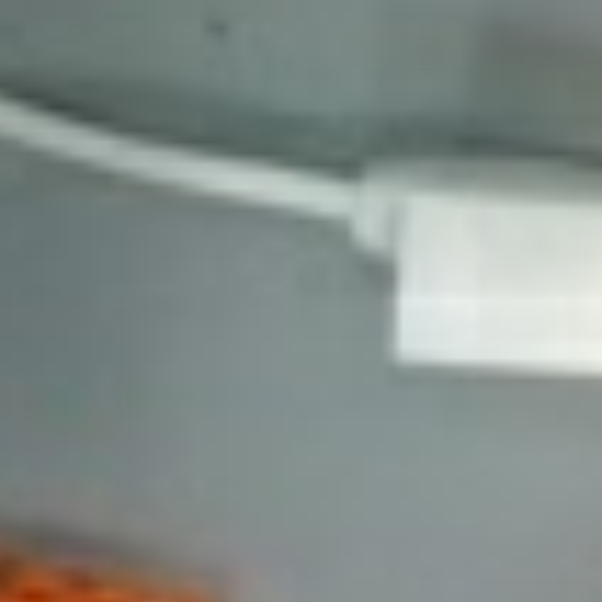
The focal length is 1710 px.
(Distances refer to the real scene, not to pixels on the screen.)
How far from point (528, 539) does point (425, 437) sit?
27mm

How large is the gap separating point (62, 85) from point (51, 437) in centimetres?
7.6

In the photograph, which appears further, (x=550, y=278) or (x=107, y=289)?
(x=107, y=289)

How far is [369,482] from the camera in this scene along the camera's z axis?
0.324m

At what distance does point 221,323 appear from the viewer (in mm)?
316

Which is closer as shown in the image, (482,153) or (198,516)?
(482,153)

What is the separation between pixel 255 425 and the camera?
325mm

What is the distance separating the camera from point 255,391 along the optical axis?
0.321 m

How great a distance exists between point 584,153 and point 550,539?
79 millimetres

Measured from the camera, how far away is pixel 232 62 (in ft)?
0.946

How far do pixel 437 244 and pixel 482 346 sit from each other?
0.019 meters

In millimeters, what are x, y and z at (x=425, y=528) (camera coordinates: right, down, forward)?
(23, 43, 325)

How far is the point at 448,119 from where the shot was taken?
283 millimetres

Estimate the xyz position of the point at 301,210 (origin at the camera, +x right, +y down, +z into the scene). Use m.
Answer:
(0.000, -0.016, 0.300)

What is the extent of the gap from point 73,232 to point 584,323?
99 mm

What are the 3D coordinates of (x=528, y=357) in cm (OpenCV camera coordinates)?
(3.6, 0.9, 27.2)

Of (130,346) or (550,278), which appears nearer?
(550,278)

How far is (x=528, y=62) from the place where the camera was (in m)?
0.275

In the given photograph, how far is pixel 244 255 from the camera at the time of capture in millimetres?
308

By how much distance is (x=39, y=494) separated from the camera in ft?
1.137

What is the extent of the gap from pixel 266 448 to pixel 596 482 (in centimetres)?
6.2
